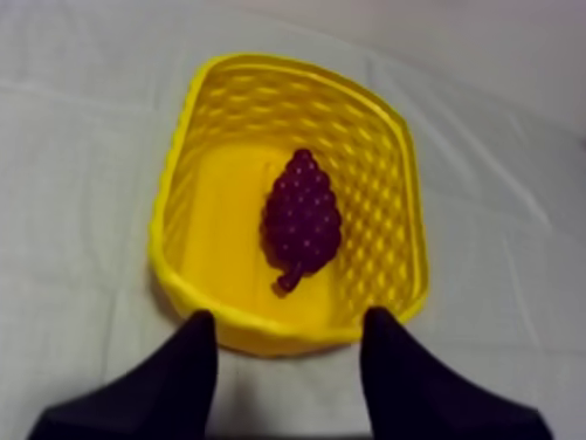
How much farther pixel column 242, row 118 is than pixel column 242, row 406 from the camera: eight centimetres.
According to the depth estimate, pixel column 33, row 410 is twenty-six centimetres from the camera.
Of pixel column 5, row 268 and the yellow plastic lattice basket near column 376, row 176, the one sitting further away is the yellow plastic lattice basket near column 376, row 176.
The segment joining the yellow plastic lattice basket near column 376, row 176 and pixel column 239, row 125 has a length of thirteen centimetres.
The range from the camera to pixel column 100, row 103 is forty centimetres.
